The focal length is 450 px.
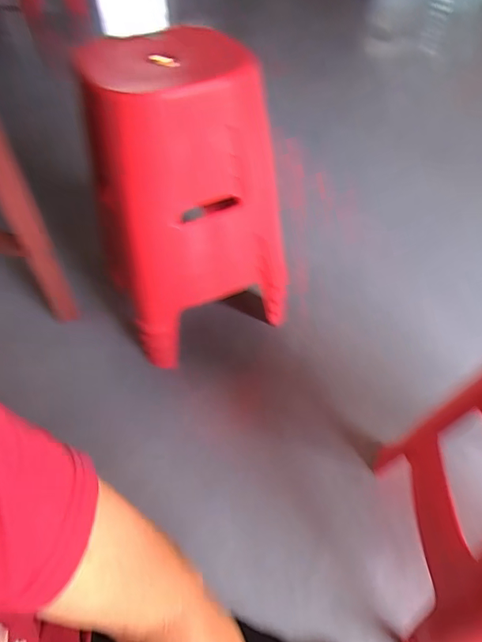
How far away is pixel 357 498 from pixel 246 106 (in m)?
0.714

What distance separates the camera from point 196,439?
2.941 ft

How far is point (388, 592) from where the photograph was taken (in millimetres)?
727

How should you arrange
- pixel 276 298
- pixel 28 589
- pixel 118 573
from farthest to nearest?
pixel 276 298 → pixel 118 573 → pixel 28 589

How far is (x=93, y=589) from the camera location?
227 millimetres

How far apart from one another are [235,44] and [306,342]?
65.7cm

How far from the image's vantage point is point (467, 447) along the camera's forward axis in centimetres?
89.7

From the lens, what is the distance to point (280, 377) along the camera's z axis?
3.692 feet

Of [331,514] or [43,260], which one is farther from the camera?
[43,260]

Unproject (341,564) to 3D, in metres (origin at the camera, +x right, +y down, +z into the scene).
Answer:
(0.174, 0.420, 0.769)

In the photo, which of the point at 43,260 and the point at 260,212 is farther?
the point at 43,260

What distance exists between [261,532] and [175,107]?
0.737m

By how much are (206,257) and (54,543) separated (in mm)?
696

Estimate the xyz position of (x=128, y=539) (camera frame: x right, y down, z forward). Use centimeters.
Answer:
(-6.1, 12.0, 24.4)

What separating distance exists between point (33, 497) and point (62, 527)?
2.2 centimetres

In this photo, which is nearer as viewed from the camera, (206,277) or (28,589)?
(28,589)

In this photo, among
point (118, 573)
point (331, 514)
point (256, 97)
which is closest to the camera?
point (118, 573)

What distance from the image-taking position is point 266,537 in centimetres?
80.5

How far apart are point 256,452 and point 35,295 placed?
0.661 m

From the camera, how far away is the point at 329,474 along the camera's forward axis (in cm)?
85.8

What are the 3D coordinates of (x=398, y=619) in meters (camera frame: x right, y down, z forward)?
(0.247, 0.468, 0.699)

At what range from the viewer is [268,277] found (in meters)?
0.969

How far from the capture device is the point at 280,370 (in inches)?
44.27
